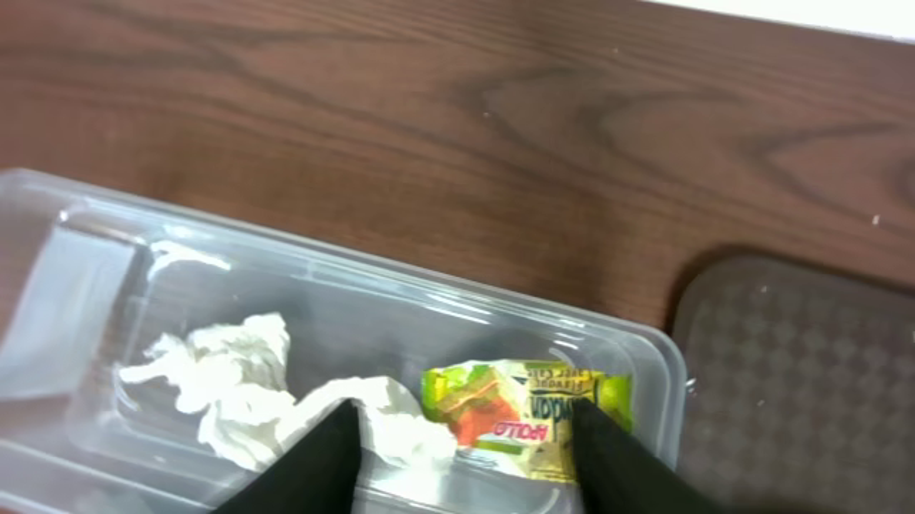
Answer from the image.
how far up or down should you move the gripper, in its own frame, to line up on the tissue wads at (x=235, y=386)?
9.6 centimeters down
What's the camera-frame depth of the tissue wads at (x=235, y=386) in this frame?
around 24.4 centimeters
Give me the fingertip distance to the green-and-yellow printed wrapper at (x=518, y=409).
around 14.7 centimeters
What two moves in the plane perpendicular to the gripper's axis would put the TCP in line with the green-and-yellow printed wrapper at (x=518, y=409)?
2.9 centimeters right, 9.9 centimeters down
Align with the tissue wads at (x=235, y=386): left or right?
left
